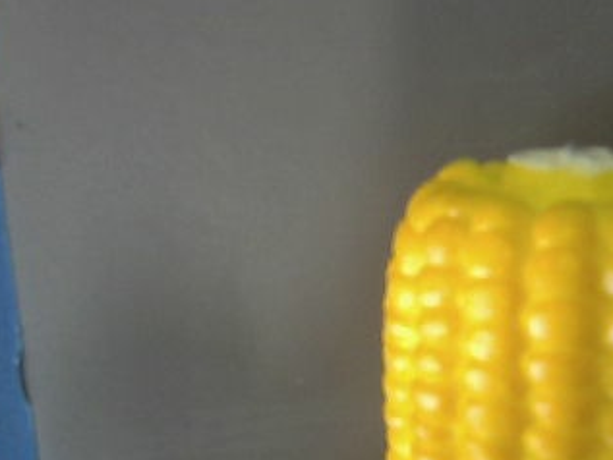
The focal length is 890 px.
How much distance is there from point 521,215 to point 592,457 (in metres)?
0.03

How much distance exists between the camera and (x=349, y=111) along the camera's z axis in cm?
14.1

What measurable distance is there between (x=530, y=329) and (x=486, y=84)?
0.05 meters

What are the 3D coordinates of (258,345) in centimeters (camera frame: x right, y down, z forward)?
(-0.8, 1.9, 14.9)

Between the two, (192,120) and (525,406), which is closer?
(525,406)

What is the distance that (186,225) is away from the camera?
5.73 inches

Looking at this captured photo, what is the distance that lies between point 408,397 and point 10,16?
0.277 feet

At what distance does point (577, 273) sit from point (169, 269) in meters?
0.07

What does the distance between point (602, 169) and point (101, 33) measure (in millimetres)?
78

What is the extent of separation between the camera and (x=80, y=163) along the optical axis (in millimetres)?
144

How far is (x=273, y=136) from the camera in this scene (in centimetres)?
14.2

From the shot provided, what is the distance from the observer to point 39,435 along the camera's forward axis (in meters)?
0.15

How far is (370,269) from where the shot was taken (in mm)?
146

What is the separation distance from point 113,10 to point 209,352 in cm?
5.6

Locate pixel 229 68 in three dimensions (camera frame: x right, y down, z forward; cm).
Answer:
(-1.2, -2.5, 14.1)

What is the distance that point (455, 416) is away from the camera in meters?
0.10

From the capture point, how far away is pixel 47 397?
0.498 feet

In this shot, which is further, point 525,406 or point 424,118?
point 424,118

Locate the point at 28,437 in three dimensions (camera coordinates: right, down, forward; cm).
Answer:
(-4.8, 3.6, 15.3)

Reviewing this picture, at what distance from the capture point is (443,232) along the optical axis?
106mm

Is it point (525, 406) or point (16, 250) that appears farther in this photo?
point (16, 250)
